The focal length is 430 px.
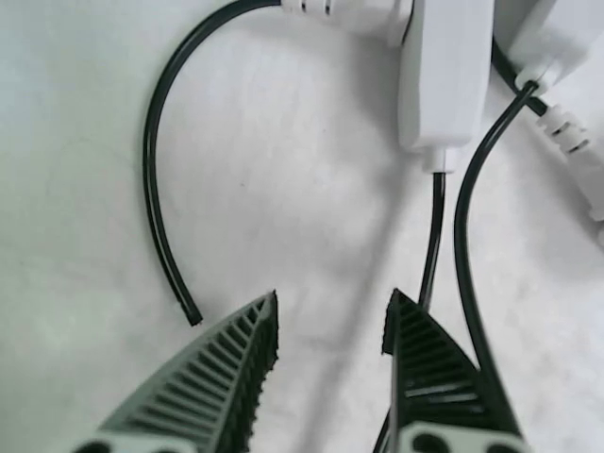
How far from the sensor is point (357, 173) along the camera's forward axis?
0.488 feet

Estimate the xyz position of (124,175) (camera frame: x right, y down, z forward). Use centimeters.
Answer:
(-6.1, -1.7, 15.4)

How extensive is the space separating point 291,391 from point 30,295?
0.331 ft

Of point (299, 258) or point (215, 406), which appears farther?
point (299, 258)

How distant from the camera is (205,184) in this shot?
0.495 feet

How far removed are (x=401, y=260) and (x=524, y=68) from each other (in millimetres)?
72

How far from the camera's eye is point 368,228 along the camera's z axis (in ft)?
0.491

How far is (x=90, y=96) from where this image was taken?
0.500 feet

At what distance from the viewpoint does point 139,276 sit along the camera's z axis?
0.156 meters

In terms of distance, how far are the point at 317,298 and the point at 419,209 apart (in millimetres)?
47

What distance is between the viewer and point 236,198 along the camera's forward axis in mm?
151

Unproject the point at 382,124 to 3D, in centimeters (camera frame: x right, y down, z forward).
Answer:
(3.0, -3.4, 14.7)

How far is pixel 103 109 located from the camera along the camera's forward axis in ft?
0.500

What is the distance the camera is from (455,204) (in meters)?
0.147

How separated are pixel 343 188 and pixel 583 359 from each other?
103 mm

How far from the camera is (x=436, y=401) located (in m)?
0.084

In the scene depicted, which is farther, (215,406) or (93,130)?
(93,130)

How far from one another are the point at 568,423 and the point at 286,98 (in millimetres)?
151

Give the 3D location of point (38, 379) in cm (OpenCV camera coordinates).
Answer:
(-9.4, 5.8, 15.8)

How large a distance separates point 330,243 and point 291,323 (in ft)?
0.105

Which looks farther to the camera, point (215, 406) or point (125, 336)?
point (125, 336)
